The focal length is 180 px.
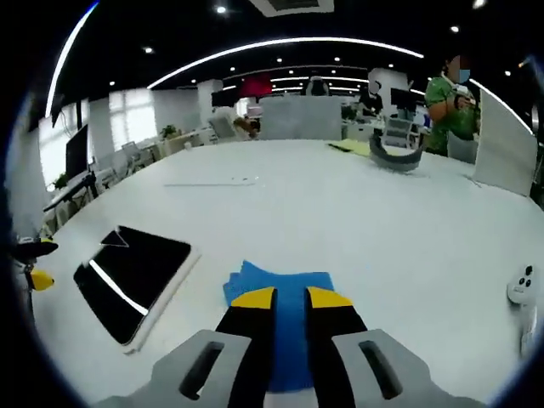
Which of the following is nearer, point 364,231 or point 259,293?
point 259,293

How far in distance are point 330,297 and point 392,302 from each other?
0.09m

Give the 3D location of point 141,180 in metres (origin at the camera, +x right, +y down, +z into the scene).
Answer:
(-0.531, -0.108, 0.520)

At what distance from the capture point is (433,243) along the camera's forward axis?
18.2 cm

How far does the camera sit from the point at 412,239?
197mm

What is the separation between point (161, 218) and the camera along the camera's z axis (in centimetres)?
28.1

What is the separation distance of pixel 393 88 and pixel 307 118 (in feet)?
11.05

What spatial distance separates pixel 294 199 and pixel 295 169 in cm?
16.4

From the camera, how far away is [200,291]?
154 mm

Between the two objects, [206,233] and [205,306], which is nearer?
[205,306]

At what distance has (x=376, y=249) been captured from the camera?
19.2 centimetres

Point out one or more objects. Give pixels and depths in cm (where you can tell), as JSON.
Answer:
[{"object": "thin white strip", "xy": [212, 182], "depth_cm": 41.2}, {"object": "cloth", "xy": [290, 340]}, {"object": "white panel", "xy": [506, 144]}, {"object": "mirror", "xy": [127, 276]}]

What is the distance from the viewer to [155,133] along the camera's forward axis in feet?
12.47

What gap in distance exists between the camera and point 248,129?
5.634 ft

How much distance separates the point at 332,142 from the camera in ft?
2.63

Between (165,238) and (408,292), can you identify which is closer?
(408,292)

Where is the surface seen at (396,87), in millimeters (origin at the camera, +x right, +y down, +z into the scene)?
(3522, -3758, 3724)

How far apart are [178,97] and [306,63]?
4186 millimetres
